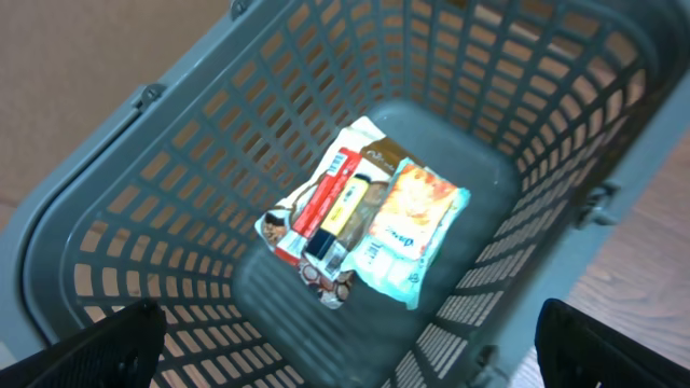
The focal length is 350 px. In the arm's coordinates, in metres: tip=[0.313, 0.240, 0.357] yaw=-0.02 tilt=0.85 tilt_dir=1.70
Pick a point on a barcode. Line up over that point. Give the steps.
Barcode: pixel (341, 156)
Where the gripper would land: (392, 330)
Offset right in the picture ≈ -0.054 m
Offset up in the picture ≈ 0.205 m
Picture right, in the arm's axes = (cos(yaw), sin(yaw)) = (cos(-0.02), sin(-0.02)) = (1.000, -0.020)
Picture up, in the arm's axes = (-sin(yaw), cos(yaw)) = (0.020, 1.000)
Move = offset right * picture right + offset up * picture up = -0.054 * (1.000, -0.020) + 0.205 * (0.020, 1.000) = (-0.050, 0.206) m
Goal = tip + move = (0.313, 0.240) + (-0.050, 0.206) = (0.263, 0.446) m
Distance to move = sqrt((-0.050)^2 + 0.206^2) = 0.212 m
Lined up before the move (within 0.02 m)? 0.212 >= 0.02, so no
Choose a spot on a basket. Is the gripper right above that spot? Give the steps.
Basket: pixel (515, 87)
Where the gripper would land: (392, 330)
Offset right in the picture ≈ 0.138 m
Offset up in the picture ≈ 0.227 m
Picture right, in the arm's axes = (cos(yaw), sin(yaw)) = (cos(-0.02), sin(-0.02)) = (1.000, -0.020)
Picture up, in the arm's axes = (-sin(yaw), cos(yaw)) = (0.020, 1.000)
Move = offset right * picture right + offset up * picture up = 0.138 * (1.000, -0.020) + 0.227 * (0.020, 1.000) = (0.143, 0.224) m
Goal = tip + move = (0.313, 0.240) + (0.143, 0.224) = (0.456, 0.464) m
Distance to move = sqrt(0.143^2 + 0.224^2) = 0.266 m
Lined up (within 0.02 m)? 0.266 >= 0.02, so no
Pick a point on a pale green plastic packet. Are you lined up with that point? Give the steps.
Pale green plastic packet: pixel (391, 273)
Where the gripper would land: (392, 330)
Offset right in the picture ≈ 0.006 m
Offset up in the picture ≈ 0.048 m
Picture right, in the arm's axes = (cos(yaw), sin(yaw)) = (cos(-0.02), sin(-0.02)) = (1.000, -0.020)
Picture up, in the arm's axes = (-sin(yaw), cos(yaw)) = (0.020, 1.000)
Move = offset right * picture right + offset up * picture up = 0.006 * (1.000, -0.020) + 0.048 * (0.020, 1.000) = (0.007, 0.048) m
Goal = tip + move = (0.313, 0.240) + (0.007, 0.048) = (0.320, 0.288) m
Distance to move = sqrt(0.007^2 + 0.048^2) = 0.049 m
Lined up (within 0.02 m)? 0.049 >= 0.02, so no
